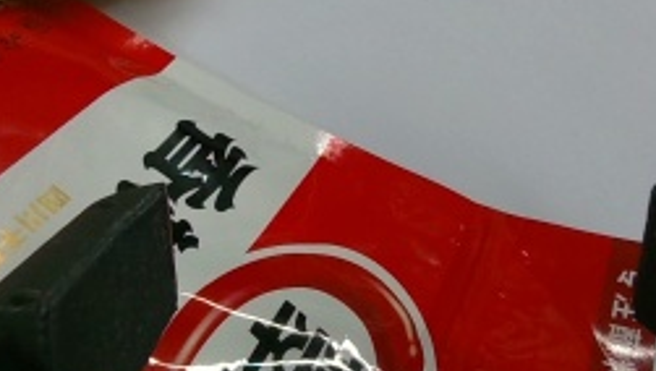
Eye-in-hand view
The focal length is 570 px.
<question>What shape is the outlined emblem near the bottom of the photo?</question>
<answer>Round, like a circle</answer>
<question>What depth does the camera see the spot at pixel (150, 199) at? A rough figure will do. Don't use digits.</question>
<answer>nine centimetres</answer>
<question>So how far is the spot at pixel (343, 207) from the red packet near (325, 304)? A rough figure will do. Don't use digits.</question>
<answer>three centimetres</answer>
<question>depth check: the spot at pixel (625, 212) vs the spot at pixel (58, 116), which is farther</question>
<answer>the spot at pixel (625, 212)</answer>
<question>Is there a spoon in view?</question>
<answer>No, there is no spoon in view.</answer>
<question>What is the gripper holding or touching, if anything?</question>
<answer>It looks close to the shiny packet, but contact isn't clear</answer>
